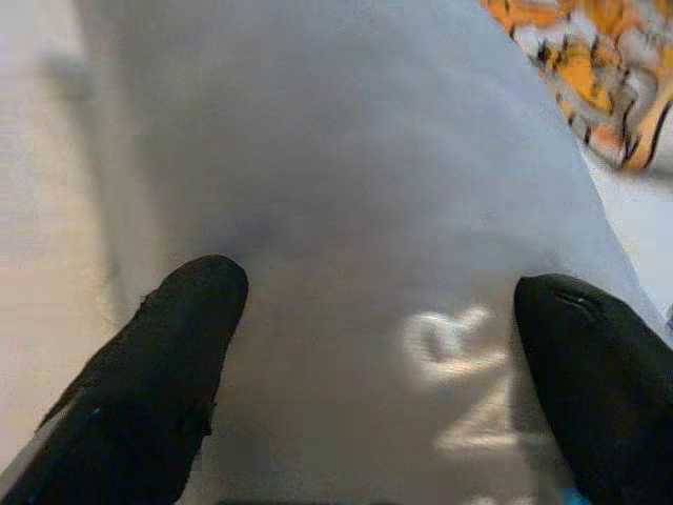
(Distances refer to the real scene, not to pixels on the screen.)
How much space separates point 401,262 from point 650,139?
0.502 m

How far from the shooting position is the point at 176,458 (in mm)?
66

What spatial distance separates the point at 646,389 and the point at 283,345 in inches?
2.57

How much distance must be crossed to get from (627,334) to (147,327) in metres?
0.078

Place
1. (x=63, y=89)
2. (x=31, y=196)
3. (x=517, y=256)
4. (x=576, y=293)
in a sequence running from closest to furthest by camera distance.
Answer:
(x=576, y=293), (x=517, y=256), (x=31, y=196), (x=63, y=89)

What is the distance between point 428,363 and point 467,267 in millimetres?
25

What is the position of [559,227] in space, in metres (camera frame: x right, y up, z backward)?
(0.059, 0.007, -0.114)

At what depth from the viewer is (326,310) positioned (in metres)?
0.096

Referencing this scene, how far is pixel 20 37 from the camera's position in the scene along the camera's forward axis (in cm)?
26.5

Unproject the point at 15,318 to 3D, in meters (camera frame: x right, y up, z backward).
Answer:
(-0.137, -0.026, -0.179)

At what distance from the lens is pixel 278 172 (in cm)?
11.0

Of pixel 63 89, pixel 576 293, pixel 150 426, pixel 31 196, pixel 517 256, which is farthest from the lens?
pixel 63 89

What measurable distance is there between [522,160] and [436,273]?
0.047 metres

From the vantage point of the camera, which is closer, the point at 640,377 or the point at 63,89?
the point at 640,377

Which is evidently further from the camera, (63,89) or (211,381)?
(63,89)

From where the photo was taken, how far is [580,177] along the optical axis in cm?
13.5

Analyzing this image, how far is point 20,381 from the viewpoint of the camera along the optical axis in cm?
16.8

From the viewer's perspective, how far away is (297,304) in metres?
0.098

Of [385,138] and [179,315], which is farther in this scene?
[385,138]

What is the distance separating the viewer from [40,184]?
0.222m

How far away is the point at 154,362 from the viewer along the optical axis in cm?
6.3

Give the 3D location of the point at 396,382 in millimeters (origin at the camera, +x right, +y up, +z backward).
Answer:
(12, -27, -90)
